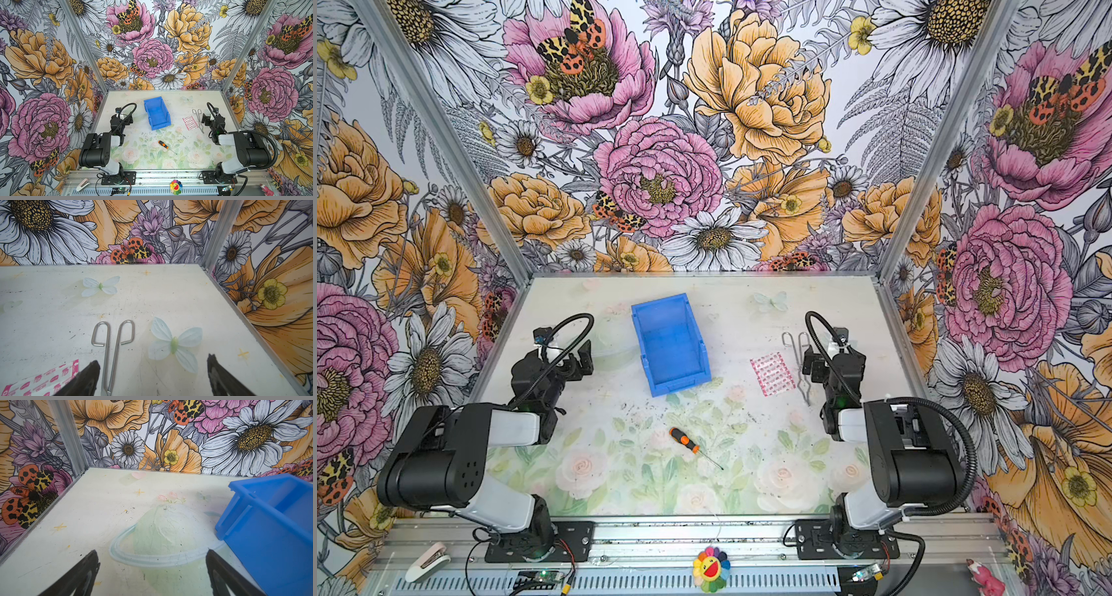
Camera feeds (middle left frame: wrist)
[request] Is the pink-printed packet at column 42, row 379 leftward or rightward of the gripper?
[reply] left
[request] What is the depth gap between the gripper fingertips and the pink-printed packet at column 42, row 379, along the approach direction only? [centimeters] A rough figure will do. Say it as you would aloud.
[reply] three centimetres
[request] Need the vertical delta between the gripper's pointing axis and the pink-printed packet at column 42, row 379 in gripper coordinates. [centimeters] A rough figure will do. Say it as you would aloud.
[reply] down: eight centimetres
